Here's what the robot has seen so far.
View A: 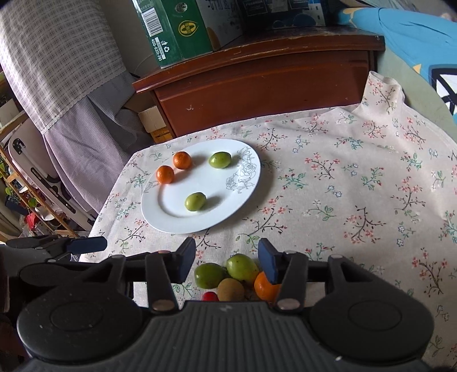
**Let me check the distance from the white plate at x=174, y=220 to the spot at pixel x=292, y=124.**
Straight line: 0.281 m.

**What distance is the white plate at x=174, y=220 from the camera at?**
Roughly 0.300 m from the viewpoint.

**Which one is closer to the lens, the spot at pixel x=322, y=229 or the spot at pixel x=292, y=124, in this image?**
The nearer one is the spot at pixel x=322, y=229.

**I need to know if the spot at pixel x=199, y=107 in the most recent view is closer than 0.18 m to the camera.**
no

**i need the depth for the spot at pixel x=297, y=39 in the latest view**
About 0.270 m from the camera.

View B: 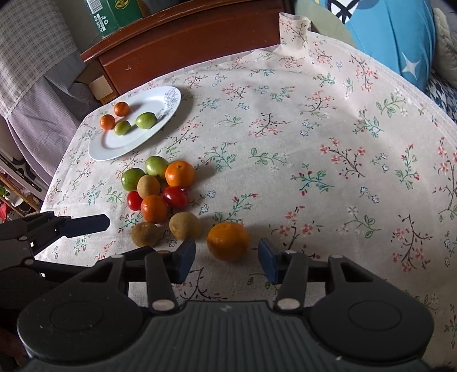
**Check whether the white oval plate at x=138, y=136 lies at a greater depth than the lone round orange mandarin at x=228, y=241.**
yes

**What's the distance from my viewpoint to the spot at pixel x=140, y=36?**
Estimated at 0.341 m.

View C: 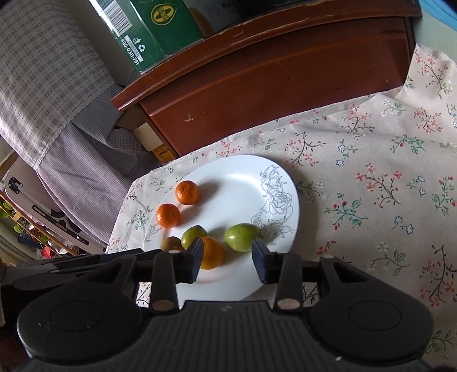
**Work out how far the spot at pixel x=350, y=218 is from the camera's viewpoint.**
The depth is 0.180 m.

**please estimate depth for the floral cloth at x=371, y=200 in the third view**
Approximately 0.178 m.

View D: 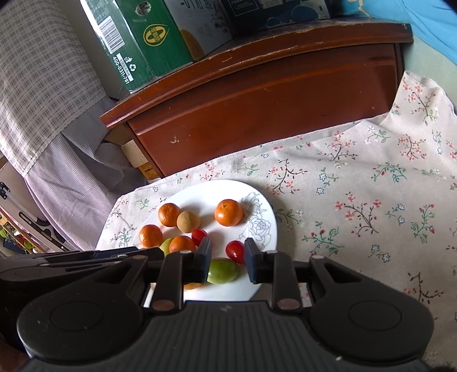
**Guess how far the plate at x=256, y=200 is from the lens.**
I'd estimate 0.253 m.

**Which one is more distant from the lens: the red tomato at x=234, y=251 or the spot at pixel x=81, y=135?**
I think the spot at pixel x=81, y=135.

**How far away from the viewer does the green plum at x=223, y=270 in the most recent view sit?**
Its depth is about 0.191 m.

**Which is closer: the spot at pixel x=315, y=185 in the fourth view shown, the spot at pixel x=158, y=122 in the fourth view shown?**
The spot at pixel x=315, y=185 in the fourth view shown sits closer.

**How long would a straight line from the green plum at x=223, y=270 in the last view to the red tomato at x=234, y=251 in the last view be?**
0.024 m

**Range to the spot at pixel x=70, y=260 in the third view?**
I'd say 0.157 m.

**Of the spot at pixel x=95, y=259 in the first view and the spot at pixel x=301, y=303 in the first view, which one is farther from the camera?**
The spot at pixel x=95, y=259 in the first view, I'd say.

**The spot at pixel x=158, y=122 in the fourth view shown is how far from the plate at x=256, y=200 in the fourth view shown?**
Straight line: 0.191 m.

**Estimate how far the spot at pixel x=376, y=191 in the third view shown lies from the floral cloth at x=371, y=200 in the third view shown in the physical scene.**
Just about 0.012 m.

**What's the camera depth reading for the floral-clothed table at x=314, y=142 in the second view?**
About 0.229 m.

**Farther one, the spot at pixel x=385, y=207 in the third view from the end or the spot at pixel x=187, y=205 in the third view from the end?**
The farther one is the spot at pixel x=187, y=205 in the third view from the end.

